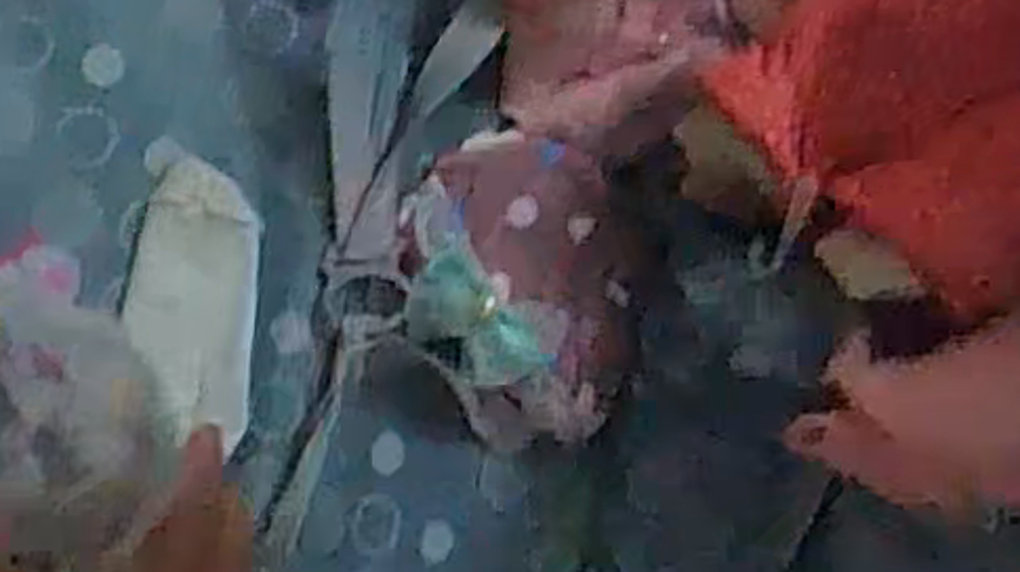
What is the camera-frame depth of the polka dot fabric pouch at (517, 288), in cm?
53.6
